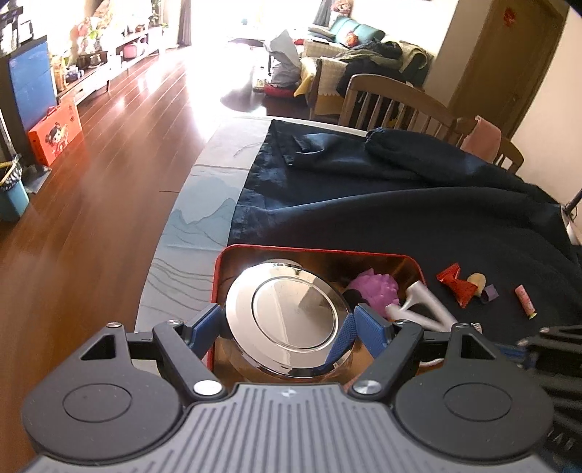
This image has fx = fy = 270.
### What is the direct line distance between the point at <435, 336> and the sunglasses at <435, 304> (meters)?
roughly 0.074 m

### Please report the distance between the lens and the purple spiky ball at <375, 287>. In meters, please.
roughly 0.226 m

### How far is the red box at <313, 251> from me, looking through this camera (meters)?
roughly 0.227 m

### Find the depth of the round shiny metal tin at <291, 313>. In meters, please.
roughly 0.142 m

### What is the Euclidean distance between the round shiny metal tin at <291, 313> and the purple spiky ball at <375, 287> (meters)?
roughly 0.111 m

